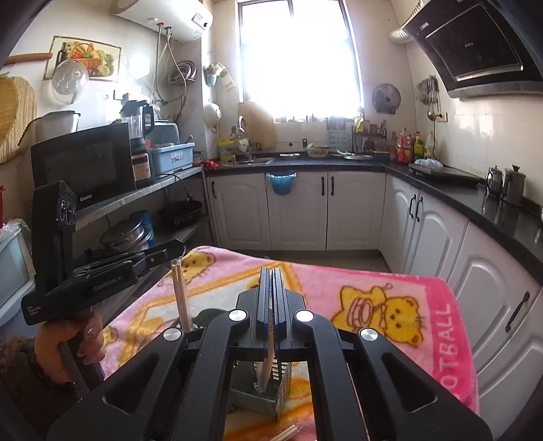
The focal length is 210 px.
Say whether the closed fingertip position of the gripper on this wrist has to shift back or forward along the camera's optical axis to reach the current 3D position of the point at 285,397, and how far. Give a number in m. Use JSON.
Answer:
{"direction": "forward", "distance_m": 0.086}

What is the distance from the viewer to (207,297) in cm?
47.6

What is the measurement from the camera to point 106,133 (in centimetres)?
48.7

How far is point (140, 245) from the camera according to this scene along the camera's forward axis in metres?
0.79

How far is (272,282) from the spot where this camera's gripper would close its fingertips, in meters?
0.02

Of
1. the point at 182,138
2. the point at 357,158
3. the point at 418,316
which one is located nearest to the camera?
the point at 418,316

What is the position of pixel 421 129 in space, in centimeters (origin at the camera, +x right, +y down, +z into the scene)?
(134.3, -83.0, 134.3)

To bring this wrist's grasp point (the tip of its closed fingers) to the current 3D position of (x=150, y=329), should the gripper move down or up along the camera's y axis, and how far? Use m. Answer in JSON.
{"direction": "down", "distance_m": 0.200}

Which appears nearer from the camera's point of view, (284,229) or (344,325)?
(344,325)

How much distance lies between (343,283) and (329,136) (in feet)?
5.05

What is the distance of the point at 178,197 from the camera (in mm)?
1534

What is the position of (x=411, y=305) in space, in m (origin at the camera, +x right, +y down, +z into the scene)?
(0.325, 0.188, 0.370)

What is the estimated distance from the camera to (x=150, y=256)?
167 millimetres

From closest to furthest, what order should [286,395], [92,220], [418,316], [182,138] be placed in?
1. [286,395]
2. [418,316]
3. [92,220]
4. [182,138]

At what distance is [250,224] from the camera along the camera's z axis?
1514 mm

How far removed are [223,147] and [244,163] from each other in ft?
1.56

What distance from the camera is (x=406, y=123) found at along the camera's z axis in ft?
4.72

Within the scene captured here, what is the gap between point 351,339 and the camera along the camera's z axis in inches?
2.73

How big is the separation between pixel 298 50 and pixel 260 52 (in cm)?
37.1

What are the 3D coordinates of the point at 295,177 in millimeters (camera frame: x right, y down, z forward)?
(166, -295, 1316)

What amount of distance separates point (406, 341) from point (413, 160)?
1541 millimetres

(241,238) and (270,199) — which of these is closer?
(270,199)

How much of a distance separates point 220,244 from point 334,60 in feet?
6.54

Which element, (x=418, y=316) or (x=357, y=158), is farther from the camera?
(x=357, y=158)

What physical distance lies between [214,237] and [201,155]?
2.091 feet

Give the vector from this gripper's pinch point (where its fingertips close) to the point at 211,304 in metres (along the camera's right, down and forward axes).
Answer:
(-0.139, 0.155, 0.324)

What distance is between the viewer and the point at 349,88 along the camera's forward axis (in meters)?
1.54
